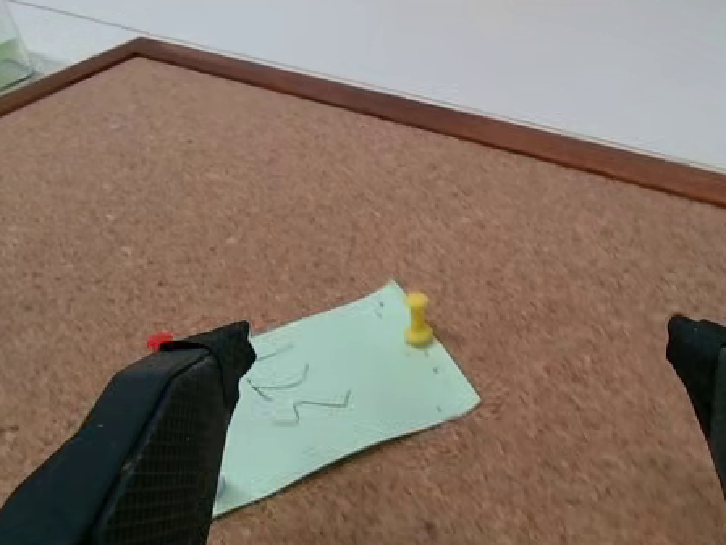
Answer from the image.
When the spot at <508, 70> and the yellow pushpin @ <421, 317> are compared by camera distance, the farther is the spot at <508, 70>.
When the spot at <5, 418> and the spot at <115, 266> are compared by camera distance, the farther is the spot at <115, 266>.
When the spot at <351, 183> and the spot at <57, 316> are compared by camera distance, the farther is the spot at <351, 183>.
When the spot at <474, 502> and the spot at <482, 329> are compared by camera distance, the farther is the spot at <482, 329>.
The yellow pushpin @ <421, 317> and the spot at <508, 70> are 19.6 cm apart.
